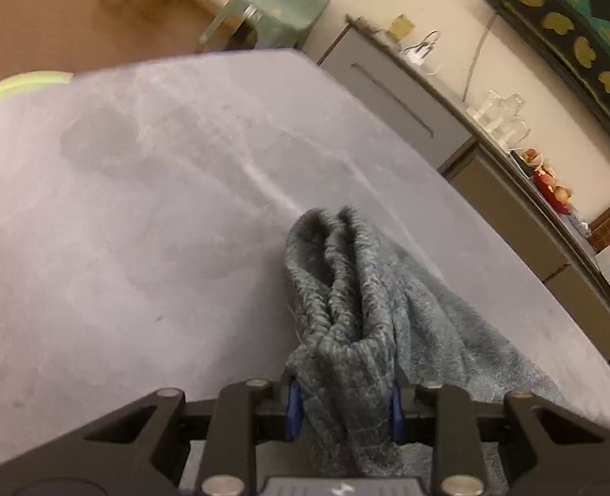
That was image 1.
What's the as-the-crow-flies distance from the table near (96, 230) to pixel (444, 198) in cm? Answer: About 43.2 cm, straight-line.
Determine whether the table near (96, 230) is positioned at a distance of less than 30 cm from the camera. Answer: yes
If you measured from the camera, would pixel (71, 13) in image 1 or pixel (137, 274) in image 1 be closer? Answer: Pixel (137, 274) in image 1 is closer.
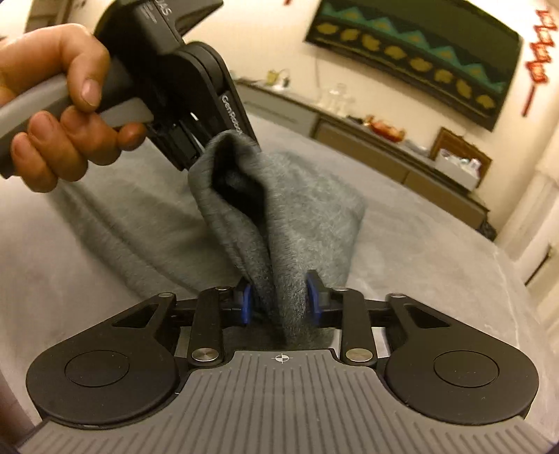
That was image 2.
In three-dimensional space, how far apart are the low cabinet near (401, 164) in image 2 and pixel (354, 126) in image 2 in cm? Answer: Roughly 38.4 cm.
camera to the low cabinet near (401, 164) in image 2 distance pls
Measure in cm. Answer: Somewhere near 138.4 cm.
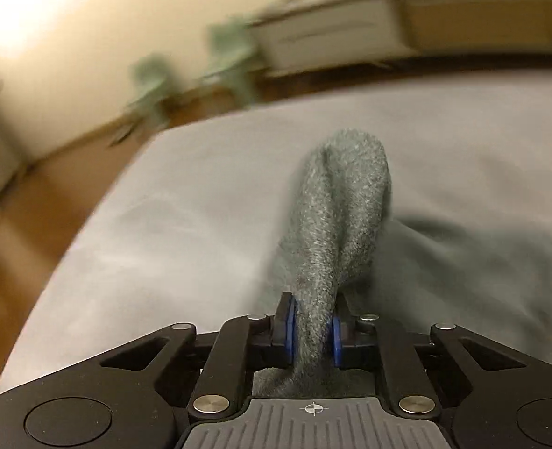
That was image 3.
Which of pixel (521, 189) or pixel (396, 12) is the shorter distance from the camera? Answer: It looks like pixel (521, 189) is nearer.
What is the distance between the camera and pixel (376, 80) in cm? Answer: Approximately 137.8 cm.
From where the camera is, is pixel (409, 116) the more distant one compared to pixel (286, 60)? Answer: no
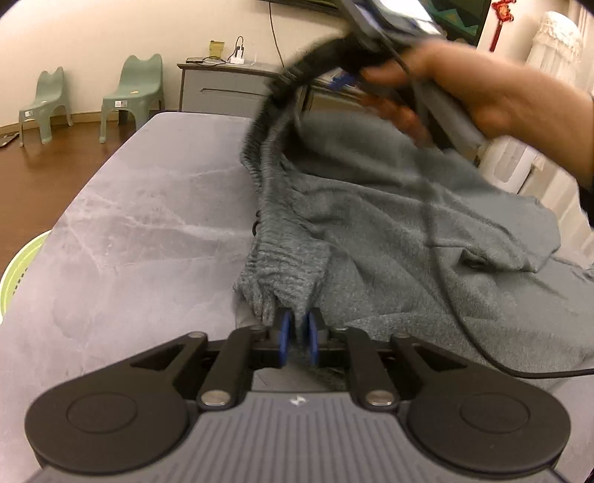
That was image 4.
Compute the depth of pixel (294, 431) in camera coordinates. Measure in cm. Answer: About 5.0 cm.
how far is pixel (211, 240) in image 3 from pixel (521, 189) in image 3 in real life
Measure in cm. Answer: Approximately 29.3 cm.
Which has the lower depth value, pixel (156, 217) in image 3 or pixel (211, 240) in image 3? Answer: The nearer one is pixel (211, 240) in image 3.
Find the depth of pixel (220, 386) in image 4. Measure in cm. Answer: It's 6.3 cm away.
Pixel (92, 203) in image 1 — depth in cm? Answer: Pixel (92, 203) in image 1 sits about 18.7 cm away.
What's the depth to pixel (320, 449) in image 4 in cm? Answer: 4.6 cm from the camera.
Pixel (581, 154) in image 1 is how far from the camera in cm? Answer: Approximately 143.0 cm.
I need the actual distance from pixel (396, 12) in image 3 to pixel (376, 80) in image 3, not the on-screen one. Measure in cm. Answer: Just about 34.6 cm.
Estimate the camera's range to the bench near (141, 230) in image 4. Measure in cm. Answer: Looks like 23.9 cm.
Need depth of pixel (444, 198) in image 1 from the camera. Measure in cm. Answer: Close to 50.2 cm.
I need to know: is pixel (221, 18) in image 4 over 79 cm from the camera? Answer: yes
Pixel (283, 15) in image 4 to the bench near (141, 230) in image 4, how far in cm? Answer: approx 156.2 cm
